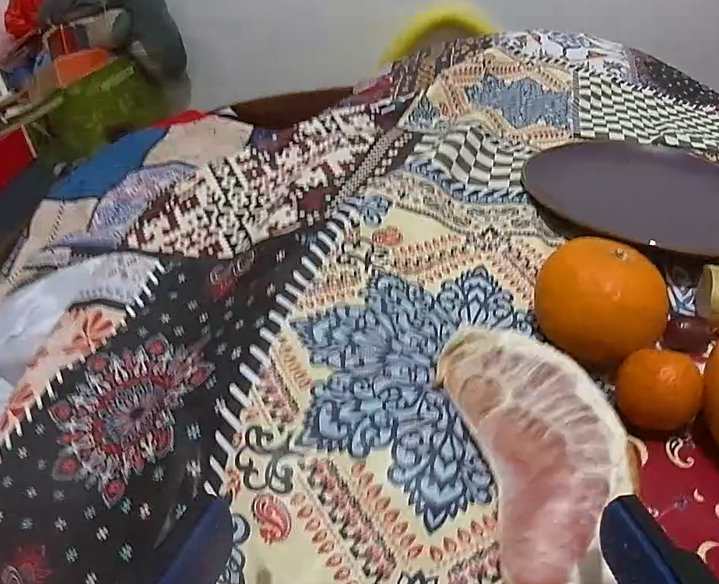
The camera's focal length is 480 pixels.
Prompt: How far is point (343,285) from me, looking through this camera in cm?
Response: 22.5

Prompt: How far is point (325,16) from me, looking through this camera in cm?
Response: 132.8

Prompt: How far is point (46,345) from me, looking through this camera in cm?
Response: 28.4

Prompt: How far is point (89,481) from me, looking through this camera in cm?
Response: 17.9

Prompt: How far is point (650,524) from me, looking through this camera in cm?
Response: 7.8

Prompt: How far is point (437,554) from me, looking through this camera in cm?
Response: 12.8

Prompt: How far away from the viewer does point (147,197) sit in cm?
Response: 79.6

